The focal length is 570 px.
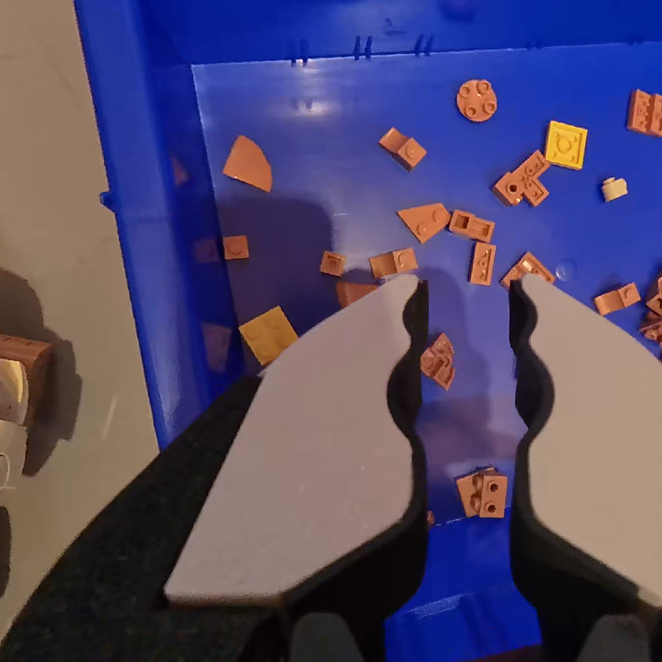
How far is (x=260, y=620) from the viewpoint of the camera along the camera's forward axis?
65 mm

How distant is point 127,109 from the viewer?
6.78 inches

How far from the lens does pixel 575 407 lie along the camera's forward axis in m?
0.082

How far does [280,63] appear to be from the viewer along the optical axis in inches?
8.62

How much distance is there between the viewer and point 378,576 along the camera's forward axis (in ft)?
0.232

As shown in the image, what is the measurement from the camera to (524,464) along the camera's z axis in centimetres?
7.5

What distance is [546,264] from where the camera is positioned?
0.725ft

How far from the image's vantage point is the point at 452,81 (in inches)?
8.62
